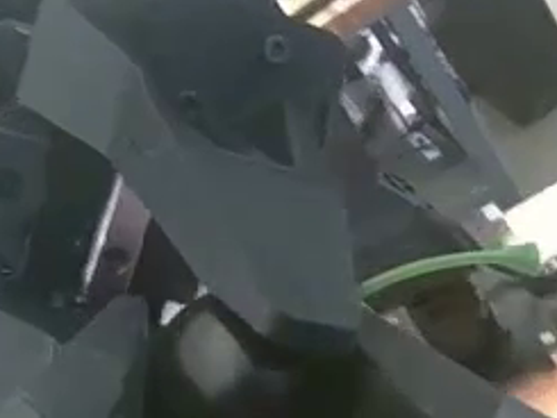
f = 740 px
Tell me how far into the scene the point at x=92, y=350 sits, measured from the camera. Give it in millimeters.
Looks like 80 millimeters.
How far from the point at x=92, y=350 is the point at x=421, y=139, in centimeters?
Roughly 256.2 centimeters in a straight line.
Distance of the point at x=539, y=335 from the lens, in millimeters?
Maybe 594 millimeters.
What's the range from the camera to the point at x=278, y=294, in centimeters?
It's roughly 9.5 centimeters from the lens.
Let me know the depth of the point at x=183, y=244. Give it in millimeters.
Roughly 109 millimeters.
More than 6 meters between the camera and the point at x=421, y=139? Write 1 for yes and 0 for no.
0
